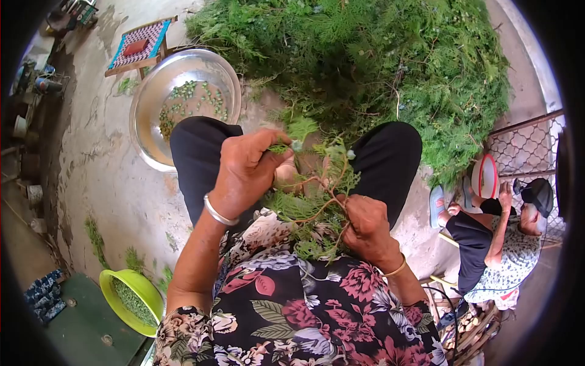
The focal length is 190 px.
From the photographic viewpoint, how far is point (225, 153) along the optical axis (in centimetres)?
19.2

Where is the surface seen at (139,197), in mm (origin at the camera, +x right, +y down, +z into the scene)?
(-701, 104, 703)

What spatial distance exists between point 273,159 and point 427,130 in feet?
2.614

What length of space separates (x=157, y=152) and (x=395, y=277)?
821 mm

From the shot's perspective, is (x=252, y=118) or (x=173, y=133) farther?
(x=252, y=118)

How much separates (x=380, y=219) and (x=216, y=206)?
0.209 m

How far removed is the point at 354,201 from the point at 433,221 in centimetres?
88.1

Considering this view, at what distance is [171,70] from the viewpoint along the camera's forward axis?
0.579 metres

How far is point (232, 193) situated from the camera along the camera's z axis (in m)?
0.203

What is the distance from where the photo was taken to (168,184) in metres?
0.706

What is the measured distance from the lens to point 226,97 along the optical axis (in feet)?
2.275

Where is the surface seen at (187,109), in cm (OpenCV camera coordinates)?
(-41.3, -27.9, 68.5)

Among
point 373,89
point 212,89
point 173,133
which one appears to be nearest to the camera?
point 173,133

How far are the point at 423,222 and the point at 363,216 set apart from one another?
0.869 meters

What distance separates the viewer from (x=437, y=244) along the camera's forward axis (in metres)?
0.793

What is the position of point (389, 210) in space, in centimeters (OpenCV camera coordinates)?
(24.4, 8.0, 38.1)

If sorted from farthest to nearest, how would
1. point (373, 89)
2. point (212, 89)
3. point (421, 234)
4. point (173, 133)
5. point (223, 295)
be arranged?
1. point (421, 234)
2. point (212, 89)
3. point (373, 89)
4. point (173, 133)
5. point (223, 295)

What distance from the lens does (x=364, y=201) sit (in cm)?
24.9

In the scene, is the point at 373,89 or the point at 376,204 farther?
the point at 373,89

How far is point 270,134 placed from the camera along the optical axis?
0.203 meters

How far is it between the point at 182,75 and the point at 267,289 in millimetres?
826

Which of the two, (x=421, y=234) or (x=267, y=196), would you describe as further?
(x=421, y=234)

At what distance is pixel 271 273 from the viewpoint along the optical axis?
0.709 feet
